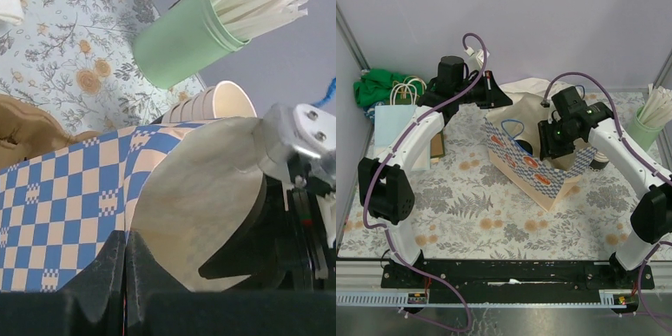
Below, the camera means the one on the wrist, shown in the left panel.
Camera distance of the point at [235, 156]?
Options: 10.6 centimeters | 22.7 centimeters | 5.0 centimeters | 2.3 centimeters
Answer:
22.7 centimeters
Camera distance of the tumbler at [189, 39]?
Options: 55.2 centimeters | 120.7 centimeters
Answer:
55.2 centimeters
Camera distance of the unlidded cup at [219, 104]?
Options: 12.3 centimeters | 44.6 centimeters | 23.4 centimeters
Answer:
44.6 centimeters
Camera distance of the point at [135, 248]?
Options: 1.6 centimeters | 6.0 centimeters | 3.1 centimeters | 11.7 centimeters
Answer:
11.7 centimeters
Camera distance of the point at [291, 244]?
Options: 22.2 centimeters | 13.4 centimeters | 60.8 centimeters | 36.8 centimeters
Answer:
22.2 centimeters
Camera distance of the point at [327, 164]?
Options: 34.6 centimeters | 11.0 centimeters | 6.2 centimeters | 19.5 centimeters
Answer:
19.5 centimeters
